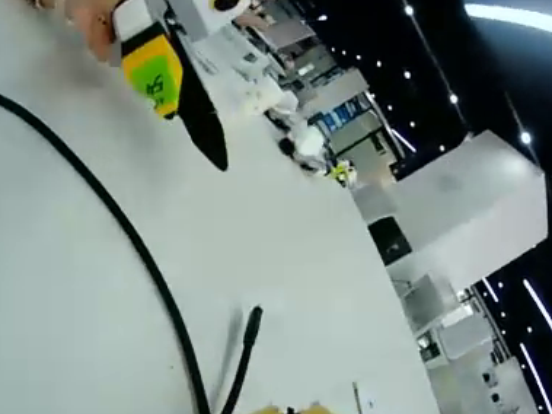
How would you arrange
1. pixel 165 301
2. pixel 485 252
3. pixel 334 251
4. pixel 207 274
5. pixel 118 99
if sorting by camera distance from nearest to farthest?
1. pixel 165 301
2. pixel 207 274
3. pixel 118 99
4. pixel 334 251
5. pixel 485 252

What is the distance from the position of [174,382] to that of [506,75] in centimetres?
375.6

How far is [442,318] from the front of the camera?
204.7 centimetres

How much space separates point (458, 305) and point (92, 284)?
269.7 cm

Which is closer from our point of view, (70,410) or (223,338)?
(70,410)

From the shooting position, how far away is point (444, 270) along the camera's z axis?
2794 millimetres

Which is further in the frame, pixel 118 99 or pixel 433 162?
pixel 433 162

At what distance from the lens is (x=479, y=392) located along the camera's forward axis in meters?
0.690

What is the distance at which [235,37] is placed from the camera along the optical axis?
0.567m

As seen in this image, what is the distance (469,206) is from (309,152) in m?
2.516

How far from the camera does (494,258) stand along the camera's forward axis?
9.024 ft

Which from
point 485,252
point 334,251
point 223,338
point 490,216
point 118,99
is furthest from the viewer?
point 485,252

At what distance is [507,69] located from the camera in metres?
2.348

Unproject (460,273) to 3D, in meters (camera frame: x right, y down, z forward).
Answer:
(1.999, 0.640, 2.842)

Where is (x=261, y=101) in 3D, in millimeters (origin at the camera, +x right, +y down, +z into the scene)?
(-30, -216, 600)

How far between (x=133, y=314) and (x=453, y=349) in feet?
8.069

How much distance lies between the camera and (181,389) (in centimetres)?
13.3

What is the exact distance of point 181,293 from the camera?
18.2 cm

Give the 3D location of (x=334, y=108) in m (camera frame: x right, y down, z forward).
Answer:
(1.607, -2.850, 8.384)

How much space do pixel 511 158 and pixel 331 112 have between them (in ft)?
21.164

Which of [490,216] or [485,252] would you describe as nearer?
[490,216]

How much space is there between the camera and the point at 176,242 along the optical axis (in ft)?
0.685

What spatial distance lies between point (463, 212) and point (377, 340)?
2.600 metres
